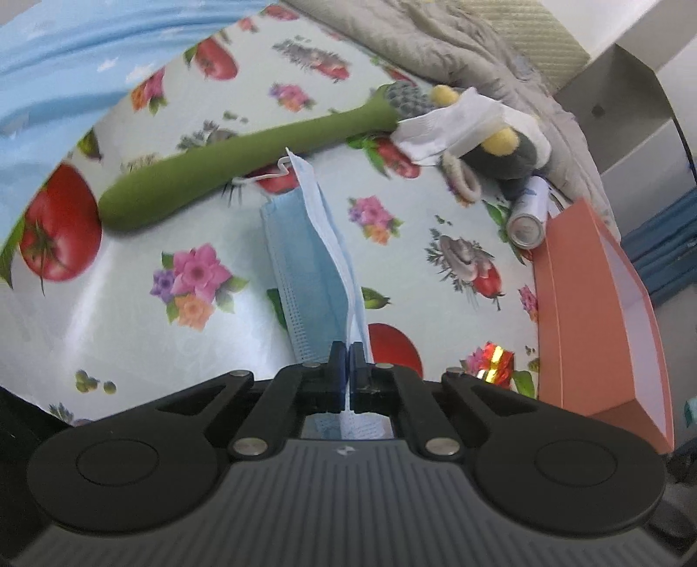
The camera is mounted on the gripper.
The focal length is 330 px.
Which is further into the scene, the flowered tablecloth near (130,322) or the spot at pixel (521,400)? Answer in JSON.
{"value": "flowered tablecloth near (130,322)"}
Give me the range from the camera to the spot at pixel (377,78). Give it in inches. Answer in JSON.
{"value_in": 18.2}
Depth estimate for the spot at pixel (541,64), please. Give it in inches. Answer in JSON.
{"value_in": 56.1}
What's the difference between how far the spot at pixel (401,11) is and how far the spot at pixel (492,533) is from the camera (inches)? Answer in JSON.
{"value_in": 24.2}
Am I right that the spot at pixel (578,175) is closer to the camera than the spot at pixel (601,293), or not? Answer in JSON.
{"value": false}
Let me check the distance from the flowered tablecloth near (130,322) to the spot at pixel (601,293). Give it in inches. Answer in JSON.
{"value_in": 17.6}
